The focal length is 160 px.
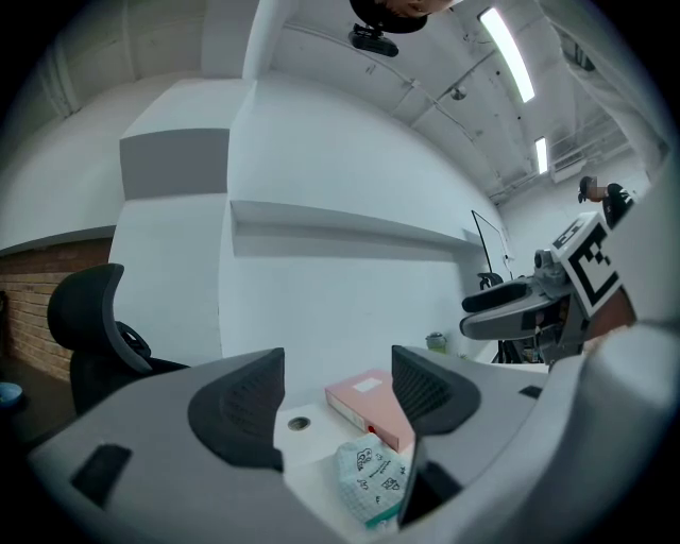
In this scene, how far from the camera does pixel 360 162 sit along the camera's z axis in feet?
2.618

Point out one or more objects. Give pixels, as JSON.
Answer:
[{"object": "pouch", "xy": [369, 481]}]

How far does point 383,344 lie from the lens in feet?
2.496

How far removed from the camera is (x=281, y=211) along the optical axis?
22.64 inches

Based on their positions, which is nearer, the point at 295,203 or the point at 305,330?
the point at 295,203

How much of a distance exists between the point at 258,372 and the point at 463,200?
2.338m

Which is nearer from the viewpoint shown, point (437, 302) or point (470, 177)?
point (437, 302)

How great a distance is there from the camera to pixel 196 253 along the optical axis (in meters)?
0.353

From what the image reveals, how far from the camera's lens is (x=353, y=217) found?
692 millimetres

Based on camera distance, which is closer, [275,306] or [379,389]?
[379,389]

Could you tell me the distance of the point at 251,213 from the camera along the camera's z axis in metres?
0.540

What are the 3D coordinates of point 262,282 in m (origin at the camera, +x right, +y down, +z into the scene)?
(-0.300, 0.043, 0.589)

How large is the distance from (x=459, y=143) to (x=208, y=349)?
336.2 cm

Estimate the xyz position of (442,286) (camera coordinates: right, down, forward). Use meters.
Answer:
(0.799, 0.120, 1.127)

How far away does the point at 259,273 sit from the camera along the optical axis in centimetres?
59.0

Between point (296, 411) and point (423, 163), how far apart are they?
1.959 meters

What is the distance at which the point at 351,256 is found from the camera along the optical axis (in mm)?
801

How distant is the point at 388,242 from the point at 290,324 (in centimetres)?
71.4
